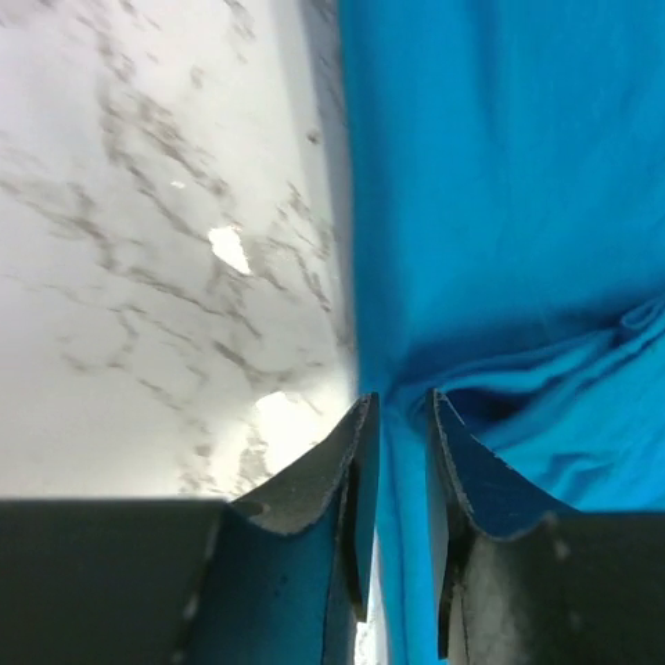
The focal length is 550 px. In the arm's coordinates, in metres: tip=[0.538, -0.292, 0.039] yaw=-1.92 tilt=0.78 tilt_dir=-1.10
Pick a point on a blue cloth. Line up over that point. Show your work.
Blue cloth: pixel (561, 158)
Where the gripper would land: (361, 377)
Error right in the image ~ 0.076 m
Error up in the image ~ 0.062 m
Image right, in the arm's axes = (cos(yaw), sin(yaw)) = (cos(-1.92), sin(-1.92)) = (-0.342, -0.940)
Image up, in the arm's axes = (-sin(yaw), cos(yaw)) = (0.940, -0.342)
Move = error right * image right + error up * image up = 0.076 * (-0.342, -0.940) + 0.062 * (0.940, -0.342) = (0.032, -0.093) m
Target = tip + move = (0.538, -0.292) + (0.032, -0.093) = (0.570, -0.385) m
Length of the move = sqrt(0.032**2 + (-0.093)**2) = 0.098 m
Lined up already (within 0.02 m)? 0.098 >= 0.02, so no
